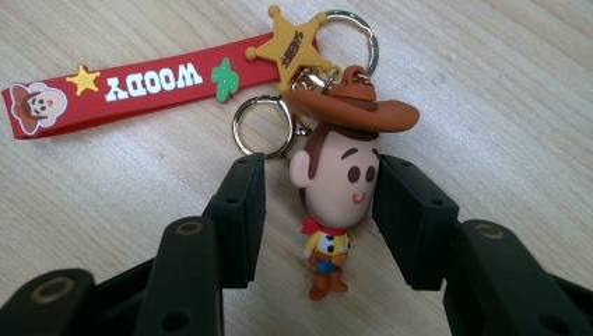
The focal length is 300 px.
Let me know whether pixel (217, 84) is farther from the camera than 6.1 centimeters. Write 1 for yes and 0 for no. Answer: 1
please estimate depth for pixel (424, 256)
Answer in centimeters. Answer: 7.3
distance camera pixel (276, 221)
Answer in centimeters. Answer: 11.5
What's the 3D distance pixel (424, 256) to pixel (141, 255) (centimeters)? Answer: 9.9
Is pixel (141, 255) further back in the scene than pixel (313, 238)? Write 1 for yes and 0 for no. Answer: 1
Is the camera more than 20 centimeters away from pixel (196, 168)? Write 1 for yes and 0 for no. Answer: 0
